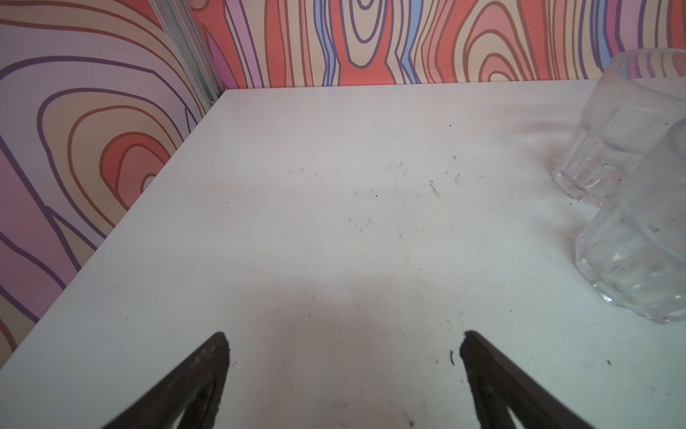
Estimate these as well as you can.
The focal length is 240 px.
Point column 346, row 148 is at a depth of 11.0 in.
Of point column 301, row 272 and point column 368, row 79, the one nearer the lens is point column 301, row 272.
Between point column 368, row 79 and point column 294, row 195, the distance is 10.7 in.
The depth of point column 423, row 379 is 5.5 in.
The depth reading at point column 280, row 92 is 15.0 in.
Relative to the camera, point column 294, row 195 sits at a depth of 9.4 in.
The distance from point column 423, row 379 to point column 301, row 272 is 4.1 in.
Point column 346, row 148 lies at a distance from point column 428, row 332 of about 7.7 in.
